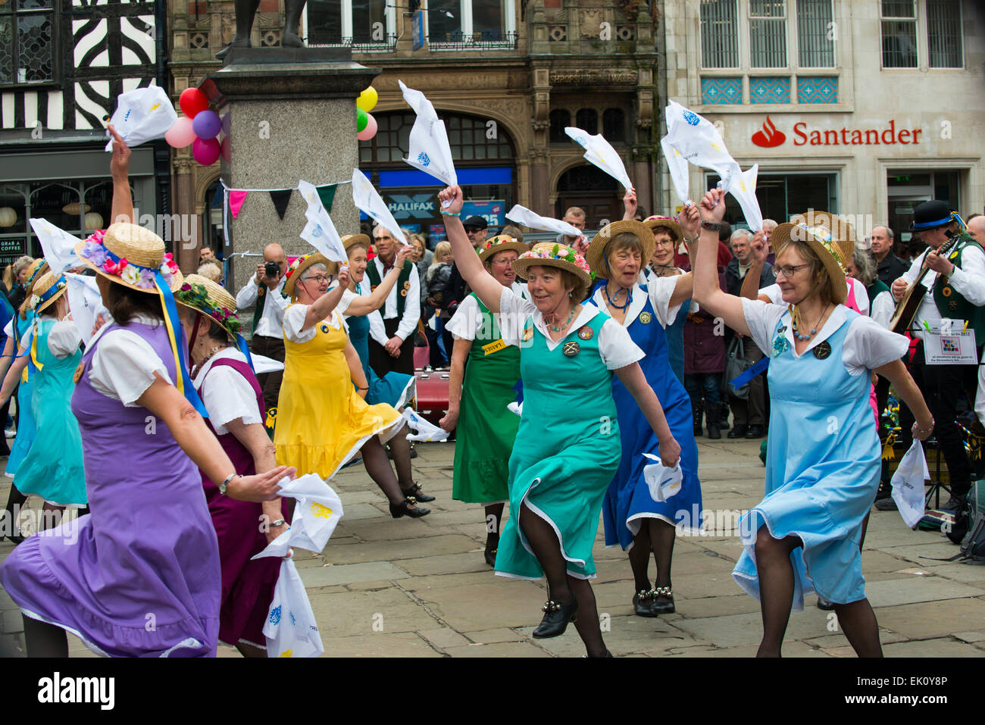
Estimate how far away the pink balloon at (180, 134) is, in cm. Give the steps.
Opposite edges: (164, 137), (196, 137)
Actual size ≈ 27.4 cm
Apparent size = 196 - 164 = 32 px
Focal length ≈ 1150 px
Depth = focal length × actual size / apparent size = 1150 × 27.4 / 32 = 984.7 cm
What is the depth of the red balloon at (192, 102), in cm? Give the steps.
Opposite edges: (185, 89), (200, 112)
Actual size ≈ 24.3 cm
Apparent size = √((200 - 185)² + (112 - 89)²) = 27 px
Depth = focal length × actual size / apparent size = 1150 × 24.3 / 27 = 1035.0 cm
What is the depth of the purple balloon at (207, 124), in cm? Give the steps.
Opposite edges: (206, 109), (206, 139)
Actual size ≈ 25.4 cm
Apparent size = 139 - 109 = 30 px
Depth = focal length × actual size / apparent size = 1150 × 25.4 / 30 = 973.7 cm
